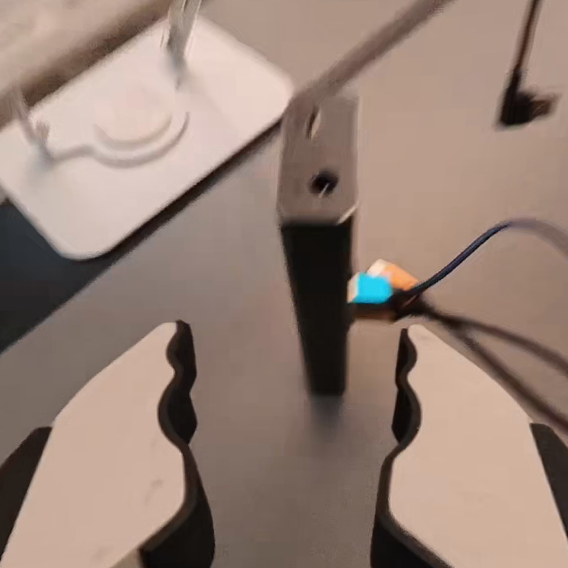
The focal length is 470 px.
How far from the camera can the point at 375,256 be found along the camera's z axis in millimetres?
329

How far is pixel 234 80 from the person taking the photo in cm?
43.1

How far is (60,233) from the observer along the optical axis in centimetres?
36.7

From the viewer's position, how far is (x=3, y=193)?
15.76 inches

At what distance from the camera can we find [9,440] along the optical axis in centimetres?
28.9

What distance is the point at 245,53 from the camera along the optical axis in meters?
0.447

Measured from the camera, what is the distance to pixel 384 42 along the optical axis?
0.439m

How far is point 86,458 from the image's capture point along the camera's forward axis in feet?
0.262

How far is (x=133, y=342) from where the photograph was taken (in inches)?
12.45

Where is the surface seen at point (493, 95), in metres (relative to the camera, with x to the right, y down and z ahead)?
(0.166, -0.141, 0.393)

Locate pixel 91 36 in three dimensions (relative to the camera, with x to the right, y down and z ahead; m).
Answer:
(-0.093, -0.115, 0.255)
